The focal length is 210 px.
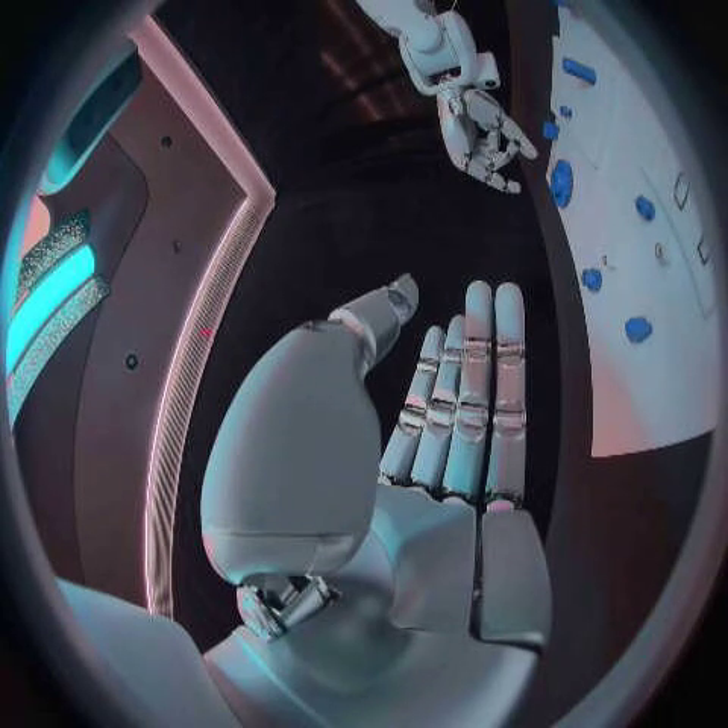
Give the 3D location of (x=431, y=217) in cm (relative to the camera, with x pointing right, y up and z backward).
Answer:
(28.4, 51.7, -78.6)

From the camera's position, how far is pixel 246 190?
3.990 feet

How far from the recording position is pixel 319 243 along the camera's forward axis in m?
0.993

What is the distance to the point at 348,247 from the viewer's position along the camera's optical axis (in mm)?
905

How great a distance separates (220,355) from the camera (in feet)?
3.353

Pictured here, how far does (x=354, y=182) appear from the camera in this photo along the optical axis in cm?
106.9

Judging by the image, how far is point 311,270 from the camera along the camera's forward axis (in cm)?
94.5

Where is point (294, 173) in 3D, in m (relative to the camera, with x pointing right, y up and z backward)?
(-0.609, 1.299, -1.389)

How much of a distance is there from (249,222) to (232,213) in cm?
14.6

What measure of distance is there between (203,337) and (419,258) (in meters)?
1.288

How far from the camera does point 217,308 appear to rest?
111.3 centimetres

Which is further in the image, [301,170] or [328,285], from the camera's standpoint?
[301,170]

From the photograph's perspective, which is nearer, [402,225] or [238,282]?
[402,225]

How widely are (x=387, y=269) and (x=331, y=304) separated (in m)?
0.259

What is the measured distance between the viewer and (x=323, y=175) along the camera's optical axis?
1.240m

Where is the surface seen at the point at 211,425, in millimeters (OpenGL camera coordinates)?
(-838, -263, -899)

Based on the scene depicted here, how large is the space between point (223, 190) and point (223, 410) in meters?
1.288

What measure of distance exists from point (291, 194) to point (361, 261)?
3.305ft

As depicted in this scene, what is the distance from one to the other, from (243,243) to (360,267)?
102.0 centimetres

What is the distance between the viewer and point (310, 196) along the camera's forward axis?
1.202 meters
